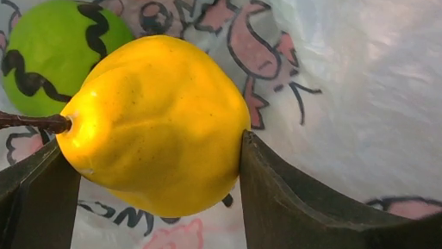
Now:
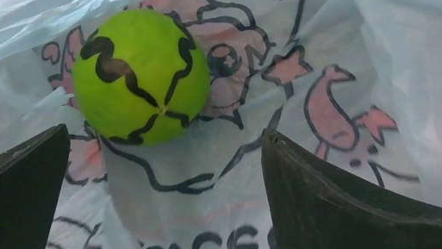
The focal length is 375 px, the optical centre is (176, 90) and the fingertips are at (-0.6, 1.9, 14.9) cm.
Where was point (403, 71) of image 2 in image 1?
out of view
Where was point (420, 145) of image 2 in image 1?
[312, 53]
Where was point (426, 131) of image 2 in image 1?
[315, 39]
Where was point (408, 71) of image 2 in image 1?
out of view
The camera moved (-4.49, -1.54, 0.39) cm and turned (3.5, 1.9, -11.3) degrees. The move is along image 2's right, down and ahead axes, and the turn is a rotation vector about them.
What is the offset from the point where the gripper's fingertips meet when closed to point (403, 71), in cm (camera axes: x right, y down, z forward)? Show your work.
In image 1: out of view, so can't triangulate
Depth by eye ≈ 15.7 cm
Right of the camera = (x - centre x) × depth / focal length = (403 - 176) × 15.7 / 375 = 9.5 cm
Down from the camera = (y - centre y) × depth / focal length = (71 - 90) × 15.7 / 375 = -0.8 cm
Offset = (right, down, depth) - fingertips = (9.5, -0.8, 15.7) - (-0.6, 1.9, 14.9) = (10.1, -2.7, 0.8) cm
Would closing now pinch that exact spot? no
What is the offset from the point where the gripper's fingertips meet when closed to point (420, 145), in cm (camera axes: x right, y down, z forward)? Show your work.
In image 1: (312, 53)
Lens distortion: small
Corrected for the turn = (312, 53) rotated by (-3.5, -1.9, 11.3) degrees = (300, 102)
Disparity in x = 300 - 420 = -120 px
Pixels from centre = 300 - 176 = 124 px
Depth = (focal length × move right - pixels from centre × move ahead) / disparity = (375 × (-4.49) - 124 × 0.39) / (-120) = (-1683.75 - 48.36) / (-120) = -1732.11 / (-120) = 14.4 cm
Right of the camera = (x - centre x) × depth / focal length = (420 - 176) × 14.4 / 375 = 9.4 cm
Down from the camera = (y - centre y) × depth / focal length = (145 - 90) × 14.4 / 375 = 2.1 cm
Offset = (right, down, depth) - fingertips = (9.4, 2.1, 14.4) - (-0.6, 1.9, 14.9) = (10.0, 0.2, -0.5) cm
Would closing now pinch that exact spot? no
